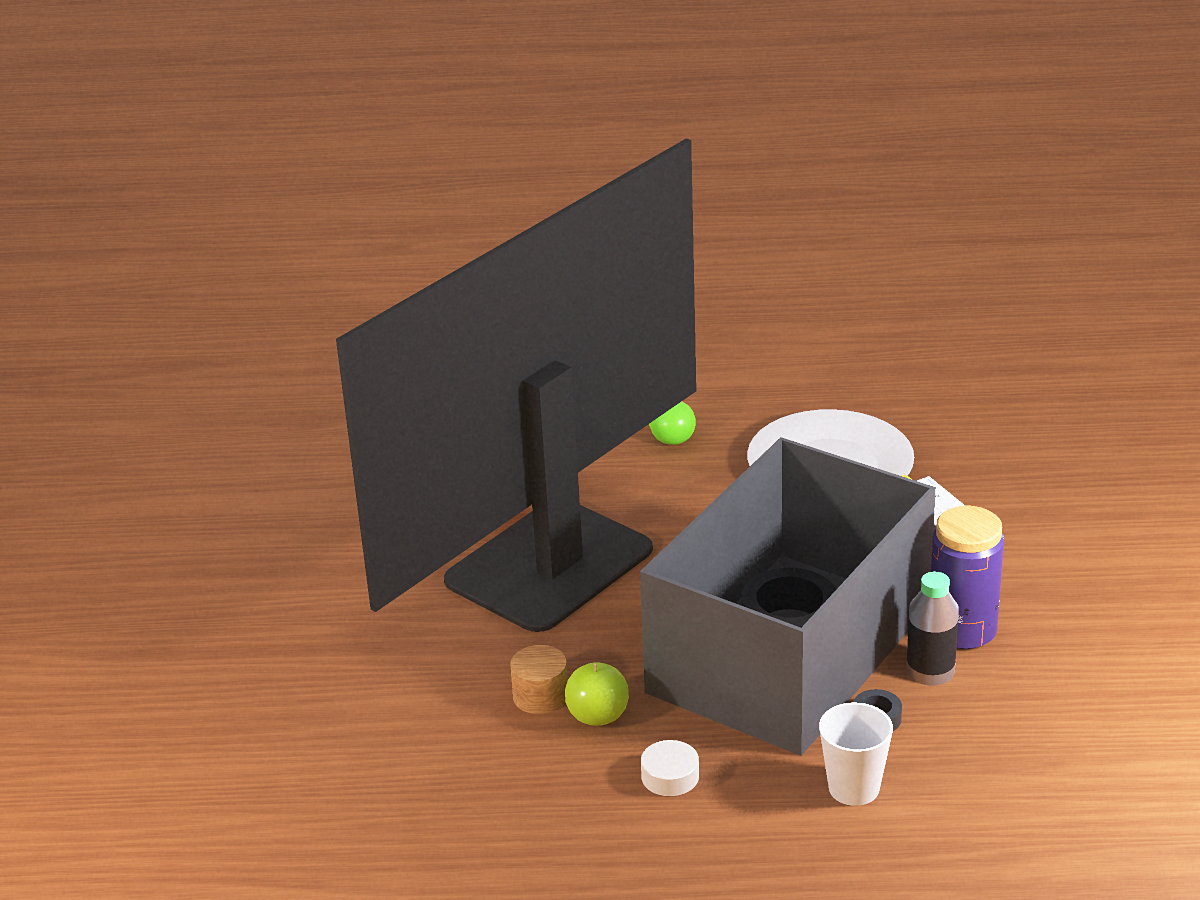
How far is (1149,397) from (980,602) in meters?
0.597

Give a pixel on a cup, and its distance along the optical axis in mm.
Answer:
(855, 751), 2207 mm

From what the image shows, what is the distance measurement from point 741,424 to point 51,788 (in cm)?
101.9

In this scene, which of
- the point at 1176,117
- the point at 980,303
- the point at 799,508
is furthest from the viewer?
the point at 1176,117

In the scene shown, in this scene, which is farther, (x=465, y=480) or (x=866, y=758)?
(x=465, y=480)

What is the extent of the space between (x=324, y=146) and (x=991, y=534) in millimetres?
1621

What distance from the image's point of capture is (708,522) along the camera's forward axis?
2.426 meters

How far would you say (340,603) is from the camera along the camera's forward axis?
258.4 cm

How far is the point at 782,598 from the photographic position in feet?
8.283

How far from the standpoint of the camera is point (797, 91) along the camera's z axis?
370.9 centimetres

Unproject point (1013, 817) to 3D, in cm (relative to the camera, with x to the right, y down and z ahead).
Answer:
(42.5, 37.8, 223.9)

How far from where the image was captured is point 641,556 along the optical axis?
8.599ft

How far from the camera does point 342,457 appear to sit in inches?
111.85

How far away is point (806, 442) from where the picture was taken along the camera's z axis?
281.7 cm

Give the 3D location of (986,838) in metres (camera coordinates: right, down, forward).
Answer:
(0.393, 0.395, 2.216)

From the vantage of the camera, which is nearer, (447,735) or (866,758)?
(866,758)

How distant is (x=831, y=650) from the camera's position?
2315 mm

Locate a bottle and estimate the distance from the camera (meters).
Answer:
(932, 632), 2.374 meters

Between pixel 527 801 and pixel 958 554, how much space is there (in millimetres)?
544
